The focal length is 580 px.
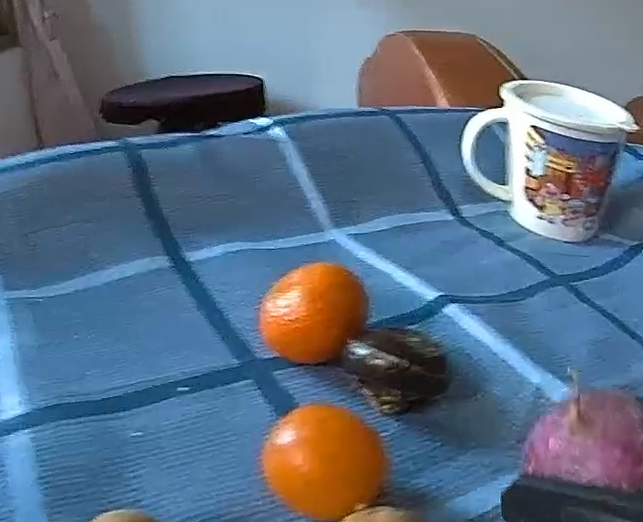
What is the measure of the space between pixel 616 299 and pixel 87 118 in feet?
7.72

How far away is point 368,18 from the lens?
234.8 centimetres

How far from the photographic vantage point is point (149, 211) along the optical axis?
1.127 ft

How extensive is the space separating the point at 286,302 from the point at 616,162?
11.15 inches

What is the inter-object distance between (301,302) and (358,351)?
0.109ft

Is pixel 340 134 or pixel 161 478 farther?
pixel 340 134

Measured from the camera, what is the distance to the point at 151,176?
1.172ft

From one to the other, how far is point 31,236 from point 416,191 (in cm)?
26.3

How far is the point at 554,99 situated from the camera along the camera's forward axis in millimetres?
411

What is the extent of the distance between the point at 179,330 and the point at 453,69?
4.058 ft

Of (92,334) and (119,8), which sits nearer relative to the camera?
(92,334)

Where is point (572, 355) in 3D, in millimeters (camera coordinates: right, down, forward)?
(127, 39, 268)

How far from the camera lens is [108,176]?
0.35 metres

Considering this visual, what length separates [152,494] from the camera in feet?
0.57

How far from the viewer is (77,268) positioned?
303 millimetres

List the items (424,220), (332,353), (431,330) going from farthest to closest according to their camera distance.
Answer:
(424,220), (431,330), (332,353)

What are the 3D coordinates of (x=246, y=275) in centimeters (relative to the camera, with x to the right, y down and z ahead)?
(-4.1, 0.8, 31.7)

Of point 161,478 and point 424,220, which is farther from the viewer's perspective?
point 424,220

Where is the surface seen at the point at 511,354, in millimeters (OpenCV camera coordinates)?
(87, 37, 249)

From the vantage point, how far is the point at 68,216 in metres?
0.32

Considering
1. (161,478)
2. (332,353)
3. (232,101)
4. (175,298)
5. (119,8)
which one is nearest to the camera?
(161,478)

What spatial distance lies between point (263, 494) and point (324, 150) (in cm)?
27.6

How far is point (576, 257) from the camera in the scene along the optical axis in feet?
1.24
